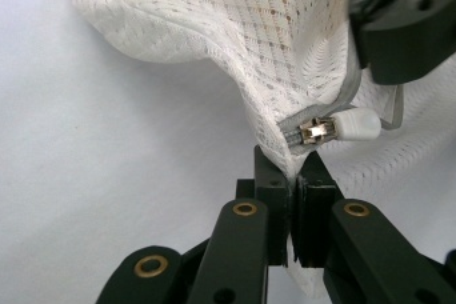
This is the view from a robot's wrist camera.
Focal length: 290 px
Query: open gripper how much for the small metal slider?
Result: Approximately 1.1 centimeters.
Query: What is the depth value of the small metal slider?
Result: Approximately 9.6 centimeters.
